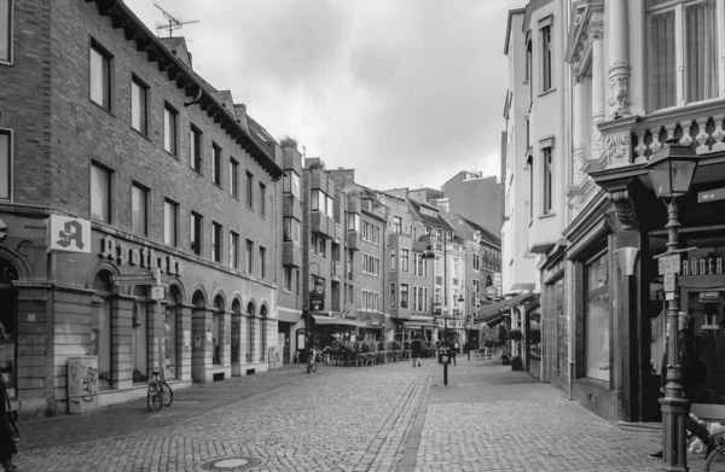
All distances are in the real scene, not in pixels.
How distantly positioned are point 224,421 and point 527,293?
1909cm

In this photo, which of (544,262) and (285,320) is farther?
(285,320)

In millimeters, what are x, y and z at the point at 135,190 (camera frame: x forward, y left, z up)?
(23578, 6528, 1323)

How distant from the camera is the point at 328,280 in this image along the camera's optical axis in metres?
56.7

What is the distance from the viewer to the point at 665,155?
8.71 m

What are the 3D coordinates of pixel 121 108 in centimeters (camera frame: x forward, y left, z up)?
(2220, 654, 348)

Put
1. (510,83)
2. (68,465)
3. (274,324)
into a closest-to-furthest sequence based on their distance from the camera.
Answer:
(68,465)
(510,83)
(274,324)

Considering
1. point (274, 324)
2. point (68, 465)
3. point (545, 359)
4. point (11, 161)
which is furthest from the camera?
point (274, 324)

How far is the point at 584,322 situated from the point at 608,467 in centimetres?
844

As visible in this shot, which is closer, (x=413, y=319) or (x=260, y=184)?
(x=260, y=184)

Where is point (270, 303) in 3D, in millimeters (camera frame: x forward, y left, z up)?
(40250, 4547, -3328)

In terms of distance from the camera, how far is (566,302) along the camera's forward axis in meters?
20.2

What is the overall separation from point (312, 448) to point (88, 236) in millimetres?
9404

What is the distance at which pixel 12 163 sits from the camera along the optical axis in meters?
17.4

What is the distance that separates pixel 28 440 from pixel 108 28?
11.8m

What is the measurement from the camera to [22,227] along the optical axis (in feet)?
56.9

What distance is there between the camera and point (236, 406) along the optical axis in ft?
64.8

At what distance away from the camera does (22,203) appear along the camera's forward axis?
1733 centimetres

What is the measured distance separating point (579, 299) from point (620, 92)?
6576mm

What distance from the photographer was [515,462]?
10578 mm

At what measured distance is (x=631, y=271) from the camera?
13.2 m

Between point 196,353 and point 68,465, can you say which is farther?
point 196,353

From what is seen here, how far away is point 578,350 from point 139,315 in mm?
12406
